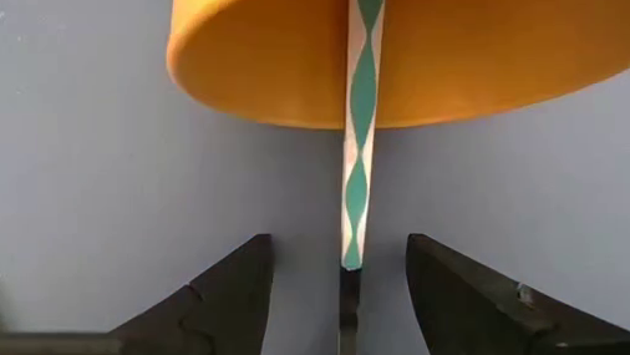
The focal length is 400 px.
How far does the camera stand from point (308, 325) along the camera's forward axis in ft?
0.34

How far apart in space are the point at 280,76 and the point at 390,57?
0.03 meters

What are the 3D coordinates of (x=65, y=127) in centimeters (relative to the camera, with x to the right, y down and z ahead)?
(-6.3, -1.2, 9.7)

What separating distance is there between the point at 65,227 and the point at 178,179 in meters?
0.03

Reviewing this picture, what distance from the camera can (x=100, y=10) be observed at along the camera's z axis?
0.10 metres

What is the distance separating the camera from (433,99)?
0.10 meters

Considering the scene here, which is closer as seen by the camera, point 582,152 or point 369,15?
point 369,15

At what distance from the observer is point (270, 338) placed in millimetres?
101

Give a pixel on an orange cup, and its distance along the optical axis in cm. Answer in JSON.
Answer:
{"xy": [421, 29], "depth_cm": 9.7}

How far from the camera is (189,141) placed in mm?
100

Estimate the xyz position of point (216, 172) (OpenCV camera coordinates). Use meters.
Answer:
(-0.025, -0.001, 0.101)

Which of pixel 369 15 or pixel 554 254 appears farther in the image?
pixel 554 254

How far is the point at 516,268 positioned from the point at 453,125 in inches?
1.63

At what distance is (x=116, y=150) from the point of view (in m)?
0.10

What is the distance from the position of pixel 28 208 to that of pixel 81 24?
48mm

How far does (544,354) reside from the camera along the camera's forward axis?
0.06m

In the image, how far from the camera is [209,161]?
10.1 centimetres
